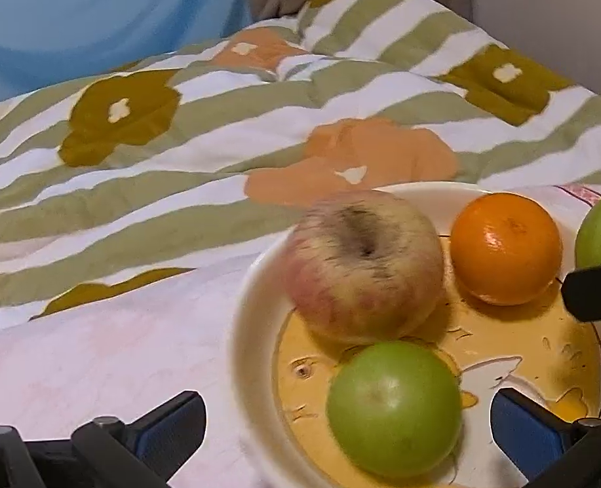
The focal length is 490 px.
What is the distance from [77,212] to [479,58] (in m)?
0.740

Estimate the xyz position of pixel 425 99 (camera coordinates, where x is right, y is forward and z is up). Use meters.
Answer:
(0.186, 0.713, 0.225)

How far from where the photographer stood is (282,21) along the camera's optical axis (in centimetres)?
113.3

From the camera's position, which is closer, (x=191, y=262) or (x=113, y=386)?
(x=113, y=386)

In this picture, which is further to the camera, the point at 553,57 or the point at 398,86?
the point at 553,57

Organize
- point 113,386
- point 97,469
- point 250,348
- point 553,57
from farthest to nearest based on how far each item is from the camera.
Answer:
point 553,57, point 113,386, point 250,348, point 97,469

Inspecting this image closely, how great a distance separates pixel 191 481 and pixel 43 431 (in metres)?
0.098

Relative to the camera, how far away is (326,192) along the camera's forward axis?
2.045ft

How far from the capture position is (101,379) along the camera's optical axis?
24.9cm

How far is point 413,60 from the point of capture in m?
0.899

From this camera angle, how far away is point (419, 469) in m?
0.167

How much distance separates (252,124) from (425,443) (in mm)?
636

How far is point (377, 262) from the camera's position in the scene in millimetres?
196

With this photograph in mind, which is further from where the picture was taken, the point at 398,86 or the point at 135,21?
the point at 135,21

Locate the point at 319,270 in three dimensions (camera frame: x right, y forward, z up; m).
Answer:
(0.008, 0.198, -0.011)

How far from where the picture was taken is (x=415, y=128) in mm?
675

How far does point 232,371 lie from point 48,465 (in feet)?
0.386

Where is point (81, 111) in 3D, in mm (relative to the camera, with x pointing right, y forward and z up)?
(-431, 868, 263)

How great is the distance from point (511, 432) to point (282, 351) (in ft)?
0.447

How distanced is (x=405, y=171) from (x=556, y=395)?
458 millimetres

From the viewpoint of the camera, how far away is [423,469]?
0.551 ft

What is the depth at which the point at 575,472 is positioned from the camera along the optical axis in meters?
0.071

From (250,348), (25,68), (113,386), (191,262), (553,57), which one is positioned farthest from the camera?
(25,68)
